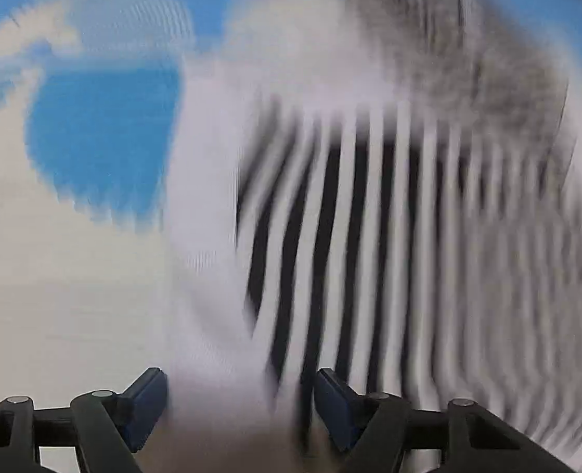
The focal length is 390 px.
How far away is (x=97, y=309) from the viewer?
171mm

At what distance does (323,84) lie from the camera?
0.803 feet

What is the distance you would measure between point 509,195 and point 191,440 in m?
0.230

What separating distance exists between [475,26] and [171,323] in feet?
1.118

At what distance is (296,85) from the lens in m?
0.242

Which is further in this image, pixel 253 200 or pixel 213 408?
pixel 253 200

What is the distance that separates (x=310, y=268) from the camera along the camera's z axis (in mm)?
184

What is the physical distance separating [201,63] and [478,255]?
0.728 ft

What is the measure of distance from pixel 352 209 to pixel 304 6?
0.228 m

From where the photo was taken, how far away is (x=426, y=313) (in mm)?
180

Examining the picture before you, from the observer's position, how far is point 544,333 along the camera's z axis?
0.594ft

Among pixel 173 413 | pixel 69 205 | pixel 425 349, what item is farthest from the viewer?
pixel 69 205

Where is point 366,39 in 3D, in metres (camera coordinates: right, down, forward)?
(0.063, -0.156, 0.274)

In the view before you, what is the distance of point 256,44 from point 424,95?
129mm

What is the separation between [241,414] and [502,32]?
40.4 cm

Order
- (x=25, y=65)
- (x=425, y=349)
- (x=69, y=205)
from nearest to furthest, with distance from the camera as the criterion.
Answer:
1. (x=425, y=349)
2. (x=69, y=205)
3. (x=25, y=65)

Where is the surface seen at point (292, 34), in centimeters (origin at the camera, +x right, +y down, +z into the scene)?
(0.5, -16.5, 28.5)

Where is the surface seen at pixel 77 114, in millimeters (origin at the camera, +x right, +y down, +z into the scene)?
(-143, -89, 229)

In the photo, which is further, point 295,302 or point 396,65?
point 396,65

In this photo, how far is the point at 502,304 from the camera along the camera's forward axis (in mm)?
186

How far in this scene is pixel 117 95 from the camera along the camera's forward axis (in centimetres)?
23.9

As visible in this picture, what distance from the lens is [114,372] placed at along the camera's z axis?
158 millimetres

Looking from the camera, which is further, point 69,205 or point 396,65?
point 396,65
